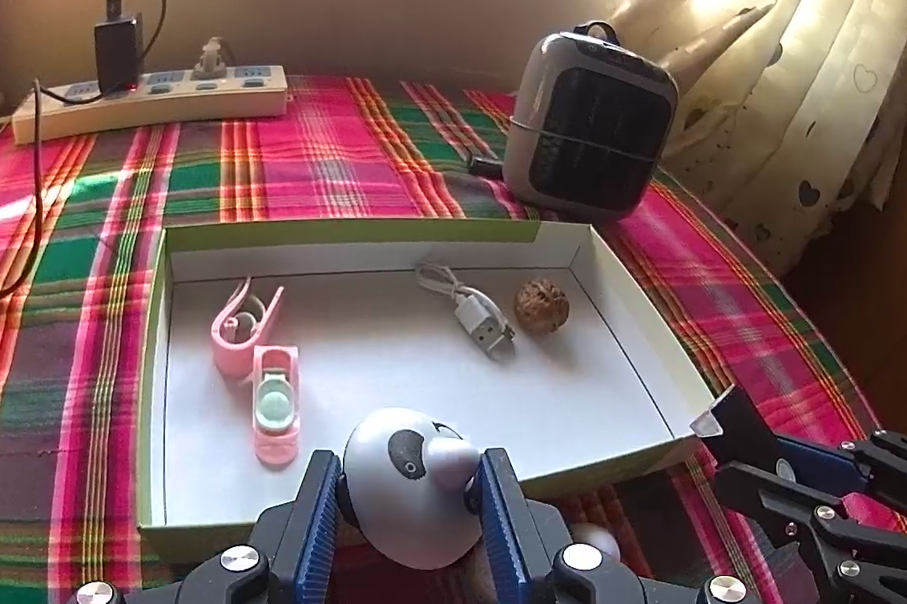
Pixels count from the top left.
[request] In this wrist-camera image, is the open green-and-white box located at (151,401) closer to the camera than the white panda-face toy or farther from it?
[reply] Farther.
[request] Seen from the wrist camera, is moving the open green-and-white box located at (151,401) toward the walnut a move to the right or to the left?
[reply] Right.
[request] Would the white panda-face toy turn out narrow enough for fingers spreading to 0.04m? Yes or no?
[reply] Yes.
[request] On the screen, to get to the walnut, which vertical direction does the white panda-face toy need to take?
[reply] Up.
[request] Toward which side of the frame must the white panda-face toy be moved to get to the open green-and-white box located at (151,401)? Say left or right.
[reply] Left.
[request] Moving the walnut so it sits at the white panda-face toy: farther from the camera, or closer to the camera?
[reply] Closer.
